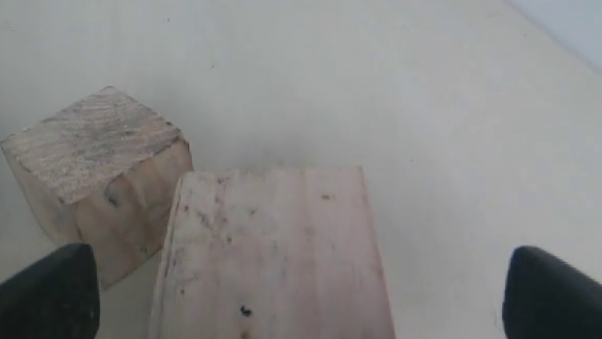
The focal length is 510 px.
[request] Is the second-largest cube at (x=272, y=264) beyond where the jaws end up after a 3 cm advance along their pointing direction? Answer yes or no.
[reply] No.
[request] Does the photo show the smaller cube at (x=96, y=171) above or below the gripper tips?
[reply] Above.
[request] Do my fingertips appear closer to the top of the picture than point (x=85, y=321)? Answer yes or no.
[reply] Yes.
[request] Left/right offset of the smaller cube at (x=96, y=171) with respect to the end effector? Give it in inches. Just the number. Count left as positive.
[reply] +2.8
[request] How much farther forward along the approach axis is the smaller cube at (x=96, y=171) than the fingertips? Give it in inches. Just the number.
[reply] 2.5
